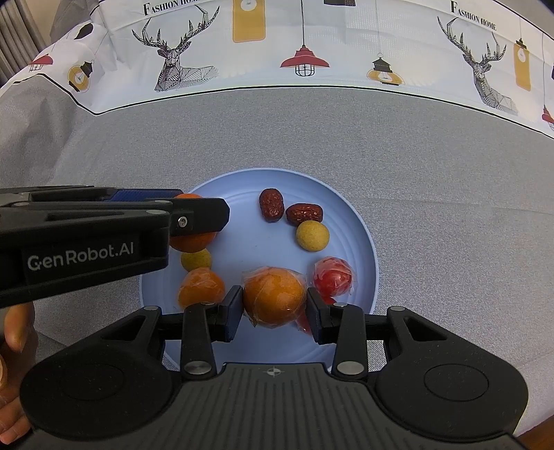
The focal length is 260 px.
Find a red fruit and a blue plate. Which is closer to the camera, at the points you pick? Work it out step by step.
Red fruit: pixel (333, 274), depth ≈ 18.5 cm
Blue plate: pixel (251, 242), depth ≈ 23.5 cm
Compare the depths: 18.5 < 23.5
Answer: red fruit
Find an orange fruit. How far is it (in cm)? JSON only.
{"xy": [203, 286], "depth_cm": 18.8}
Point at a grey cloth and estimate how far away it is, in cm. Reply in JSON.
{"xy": [450, 188], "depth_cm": 24.9}
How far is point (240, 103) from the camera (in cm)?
34.5
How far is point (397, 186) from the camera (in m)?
0.256
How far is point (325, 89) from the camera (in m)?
0.346
